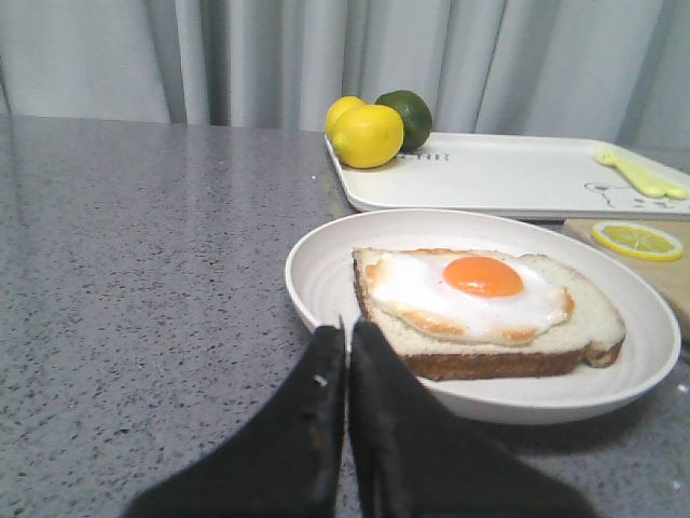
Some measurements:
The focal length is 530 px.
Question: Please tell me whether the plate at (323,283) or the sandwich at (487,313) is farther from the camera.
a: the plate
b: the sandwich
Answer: a

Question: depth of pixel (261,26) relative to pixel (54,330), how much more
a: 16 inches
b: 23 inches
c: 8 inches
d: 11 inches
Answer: a

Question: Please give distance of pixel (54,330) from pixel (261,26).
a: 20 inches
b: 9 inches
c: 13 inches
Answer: a

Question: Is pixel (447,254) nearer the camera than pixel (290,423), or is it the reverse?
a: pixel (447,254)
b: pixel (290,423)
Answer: b

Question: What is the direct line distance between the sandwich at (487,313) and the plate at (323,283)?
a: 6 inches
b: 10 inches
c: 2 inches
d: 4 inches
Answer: d

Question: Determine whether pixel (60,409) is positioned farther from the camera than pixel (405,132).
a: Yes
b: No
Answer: b

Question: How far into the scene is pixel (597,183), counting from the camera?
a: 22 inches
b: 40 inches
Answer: a

